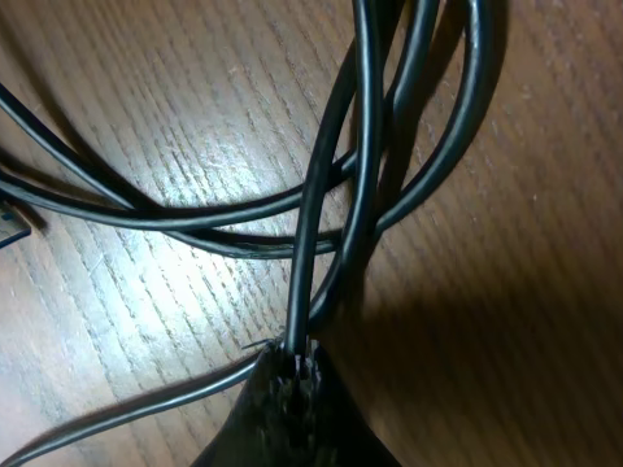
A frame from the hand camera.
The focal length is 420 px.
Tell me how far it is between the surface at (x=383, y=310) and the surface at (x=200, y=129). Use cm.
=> 6.2 cm.
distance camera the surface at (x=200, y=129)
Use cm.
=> 10.2 cm.
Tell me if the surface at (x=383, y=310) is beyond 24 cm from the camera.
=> No.
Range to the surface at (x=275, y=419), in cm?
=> 7.0 cm.
